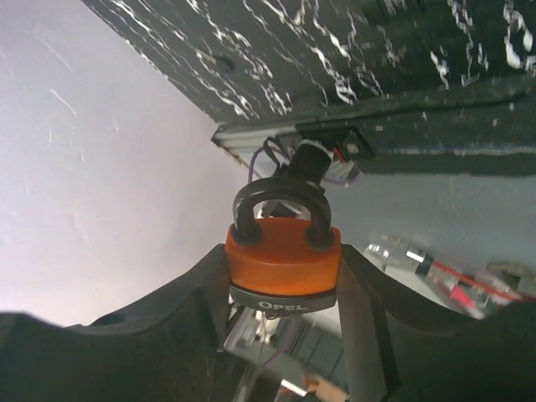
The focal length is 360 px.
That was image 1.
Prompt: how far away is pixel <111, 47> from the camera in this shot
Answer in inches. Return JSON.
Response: {"result_in": 27.6}

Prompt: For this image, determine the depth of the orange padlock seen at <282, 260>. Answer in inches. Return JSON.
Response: {"result_in": 5.1}

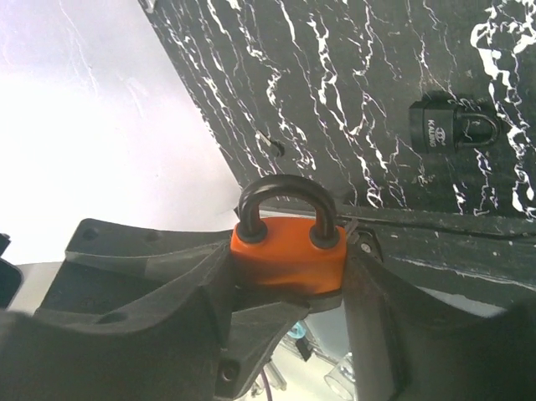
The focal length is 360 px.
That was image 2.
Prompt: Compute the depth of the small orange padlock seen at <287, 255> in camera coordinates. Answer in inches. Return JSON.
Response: {"result_in": 5.1}

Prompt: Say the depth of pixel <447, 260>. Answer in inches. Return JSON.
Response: {"result_in": 19.8}

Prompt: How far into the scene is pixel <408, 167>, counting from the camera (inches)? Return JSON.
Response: {"result_in": 18.1}

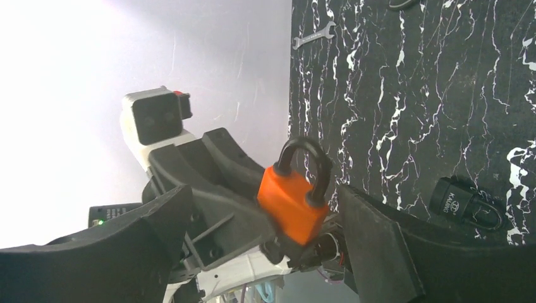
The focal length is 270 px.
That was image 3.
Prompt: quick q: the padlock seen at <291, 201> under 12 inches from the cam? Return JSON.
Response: {"result": true}

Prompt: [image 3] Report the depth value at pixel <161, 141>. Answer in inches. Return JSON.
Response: {"result_in": 9.8}

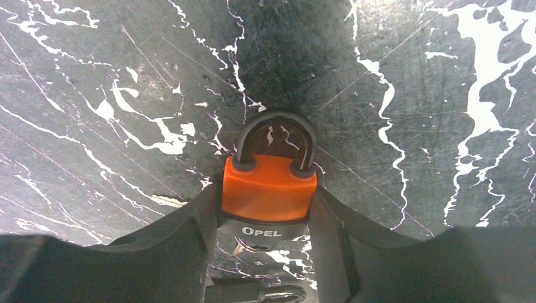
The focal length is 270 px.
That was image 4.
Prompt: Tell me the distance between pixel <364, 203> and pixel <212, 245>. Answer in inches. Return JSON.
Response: {"result_in": 3.6}

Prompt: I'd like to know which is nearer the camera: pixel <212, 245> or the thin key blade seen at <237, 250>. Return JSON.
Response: {"result": "pixel <212, 245>"}

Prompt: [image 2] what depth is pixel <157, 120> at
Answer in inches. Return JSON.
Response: {"result_in": 31.2}

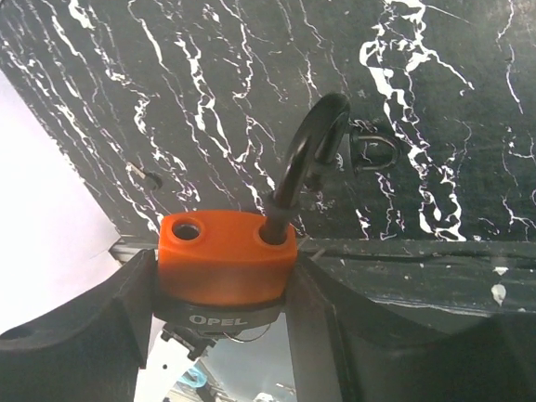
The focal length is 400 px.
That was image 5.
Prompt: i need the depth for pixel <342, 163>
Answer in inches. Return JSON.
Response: {"result_in": 15.5}

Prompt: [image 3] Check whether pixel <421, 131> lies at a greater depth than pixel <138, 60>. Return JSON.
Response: {"result": false}

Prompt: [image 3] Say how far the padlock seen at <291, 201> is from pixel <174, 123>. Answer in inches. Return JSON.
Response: {"result_in": 6.1}

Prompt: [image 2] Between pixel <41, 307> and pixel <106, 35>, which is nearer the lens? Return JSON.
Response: {"result": "pixel <41, 307>"}

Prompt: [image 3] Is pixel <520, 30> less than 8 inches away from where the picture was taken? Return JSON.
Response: {"result": false}

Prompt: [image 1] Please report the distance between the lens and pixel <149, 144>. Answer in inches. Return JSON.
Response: {"result_in": 30.2}

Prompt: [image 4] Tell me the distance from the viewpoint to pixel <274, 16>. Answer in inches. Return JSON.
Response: {"result_in": 3.4}

